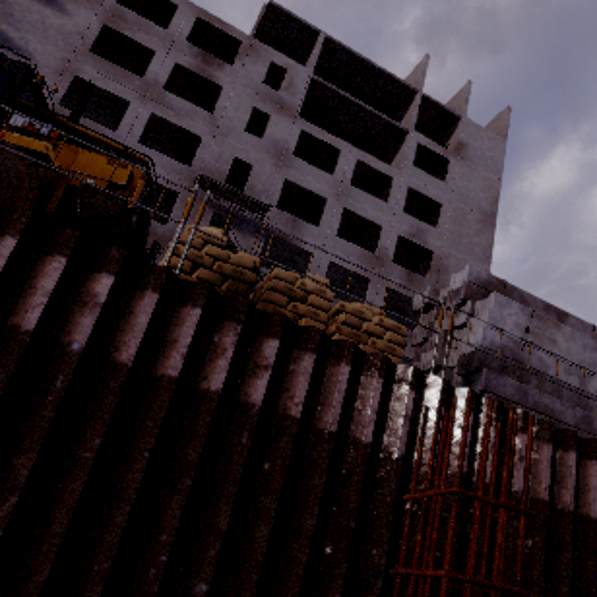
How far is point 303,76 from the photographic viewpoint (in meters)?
41.6

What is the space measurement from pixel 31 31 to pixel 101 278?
33.2m

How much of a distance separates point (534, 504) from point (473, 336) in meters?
3.01

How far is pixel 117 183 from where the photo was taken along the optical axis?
10546 millimetres

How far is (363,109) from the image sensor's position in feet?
142

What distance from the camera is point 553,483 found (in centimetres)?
878

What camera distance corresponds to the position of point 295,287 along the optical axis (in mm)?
9312

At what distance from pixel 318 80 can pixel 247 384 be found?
38.0 metres

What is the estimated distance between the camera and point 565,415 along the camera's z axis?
32.8 ft

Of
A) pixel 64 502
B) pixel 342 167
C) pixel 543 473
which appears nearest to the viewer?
pixel 64 502

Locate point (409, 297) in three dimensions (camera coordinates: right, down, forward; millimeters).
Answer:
(7238, 0, 38759)

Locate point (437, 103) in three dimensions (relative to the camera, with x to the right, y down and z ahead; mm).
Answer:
(10577, -14474, 45989)

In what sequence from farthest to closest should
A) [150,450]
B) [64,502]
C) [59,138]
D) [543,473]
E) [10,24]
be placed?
[10,24], [59,138], [543,473], [150,450], [64,502]

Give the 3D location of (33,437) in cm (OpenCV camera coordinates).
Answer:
(-252, 138, 652)

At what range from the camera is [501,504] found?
3.05 m

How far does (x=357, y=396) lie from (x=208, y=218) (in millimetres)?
28415

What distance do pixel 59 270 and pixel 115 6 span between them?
35.5 metres

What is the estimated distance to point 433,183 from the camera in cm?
4285

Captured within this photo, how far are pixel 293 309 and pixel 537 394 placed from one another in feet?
14.4

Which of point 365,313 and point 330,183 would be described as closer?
point 365,313

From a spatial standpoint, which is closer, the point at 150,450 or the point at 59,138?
the point at 150,450

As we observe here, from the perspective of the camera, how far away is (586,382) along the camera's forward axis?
10498 mm

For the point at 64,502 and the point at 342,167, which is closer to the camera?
the point at 64,502
